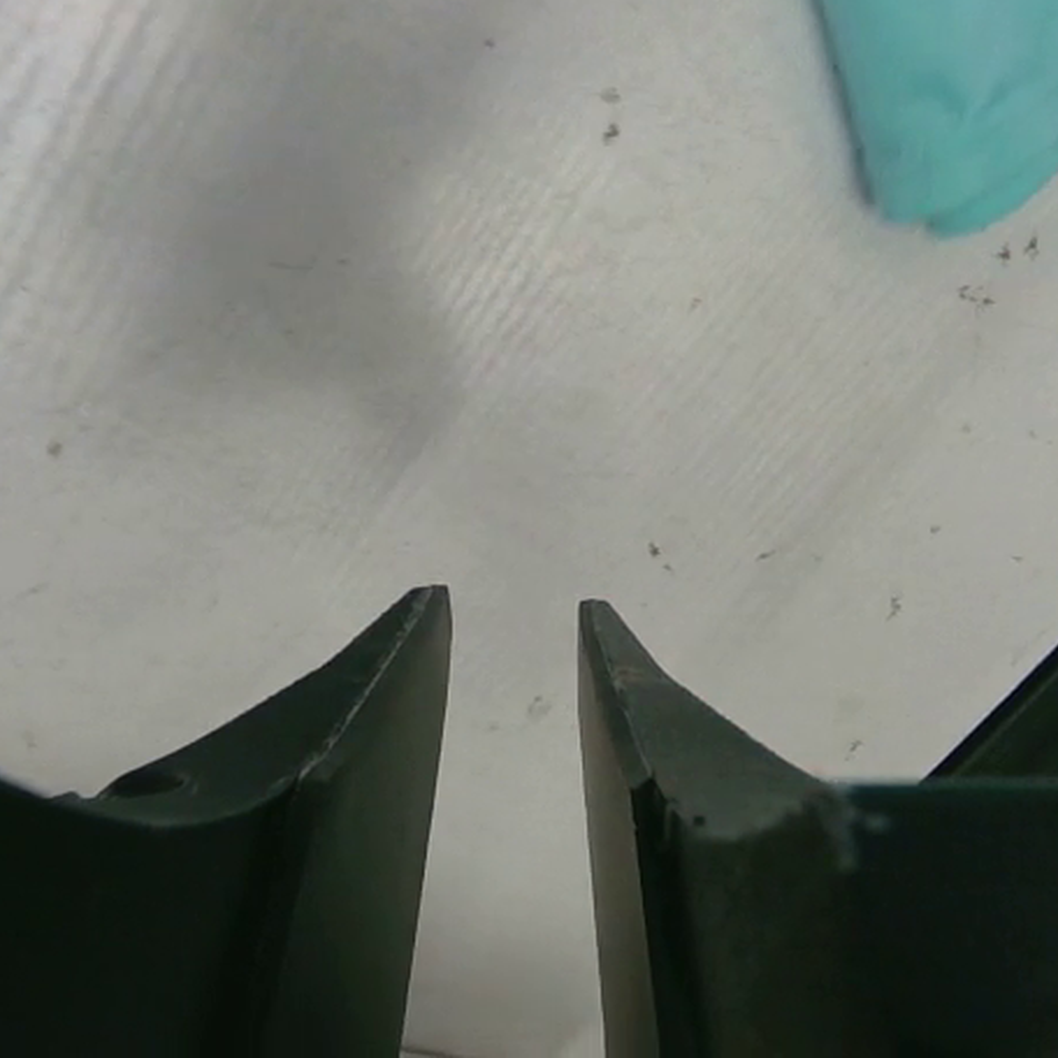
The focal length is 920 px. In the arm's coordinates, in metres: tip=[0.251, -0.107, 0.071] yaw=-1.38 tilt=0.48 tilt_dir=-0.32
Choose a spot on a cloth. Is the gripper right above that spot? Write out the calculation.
Cloth: pixel (991, 61)
Going straight down, the gripper lands at: (454, 465)
Error right in the picture ≈ 0.117 m
Error up in the picture ≈ 0.082 m
Picture right, in the arm's axes = (cos(yaw), sin(yaw)) = (cos(-1.38), sin(-1.38)) = (0.190, -0.982)
Picture up, in the arm's axes = (-sin(yaw), cos(yaw)) = (0.982, 0.190)
Move = error right * picture right + error up * picture up = 0.117 * (0.190, -0.982) + 0.082 * (0.982, 0.190) = (0.103, -0.099) m
New position = tip + move = (0.251, -0.107) + (0.103, -0.099) = (0.354, -0.206) m
Length of the move = sqrt(0.103^2 + (-0.099)^2) = 0.143 m
Lined up (within 0.02 m)? 0.143 >= 0.02, so no
